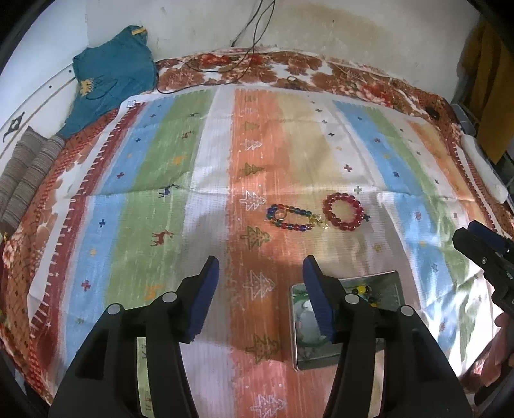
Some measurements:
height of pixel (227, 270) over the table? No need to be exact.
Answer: ~0 cm
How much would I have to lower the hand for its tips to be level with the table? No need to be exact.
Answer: ~13 cm
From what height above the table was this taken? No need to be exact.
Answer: ~25 cm
